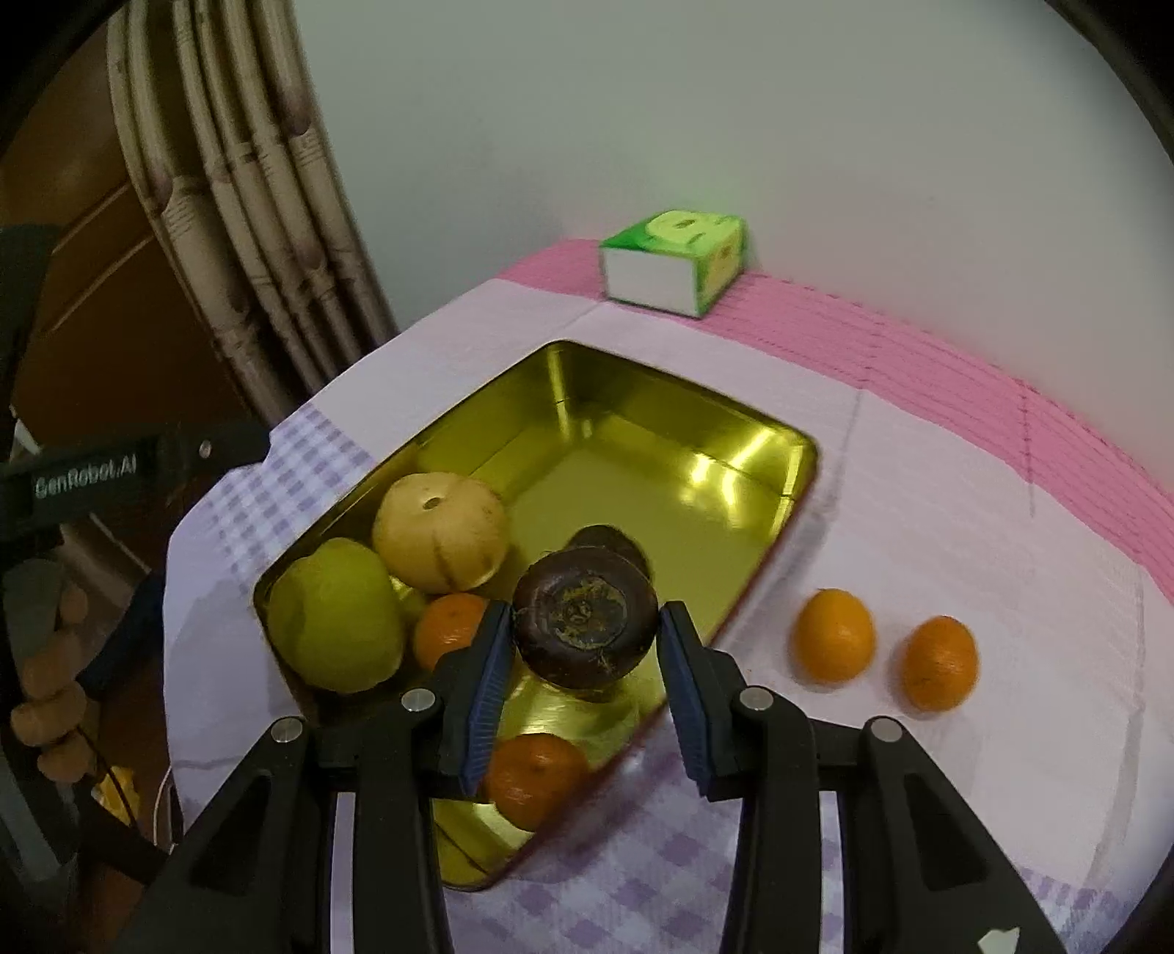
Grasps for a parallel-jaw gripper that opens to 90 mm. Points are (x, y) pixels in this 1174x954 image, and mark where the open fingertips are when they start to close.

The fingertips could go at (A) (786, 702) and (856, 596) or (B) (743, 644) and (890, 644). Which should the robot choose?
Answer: A

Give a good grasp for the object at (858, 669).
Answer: [[809, 583], [840, 712]]

